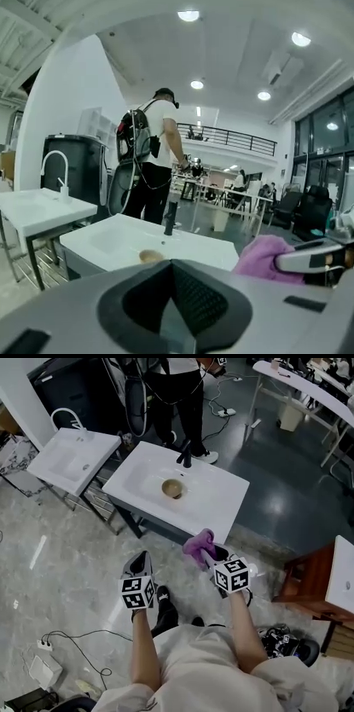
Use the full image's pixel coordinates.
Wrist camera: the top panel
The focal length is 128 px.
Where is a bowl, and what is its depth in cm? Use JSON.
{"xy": [148, 256], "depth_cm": 44.7}
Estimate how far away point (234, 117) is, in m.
4.677
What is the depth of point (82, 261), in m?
0.327
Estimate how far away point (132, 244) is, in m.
0.483
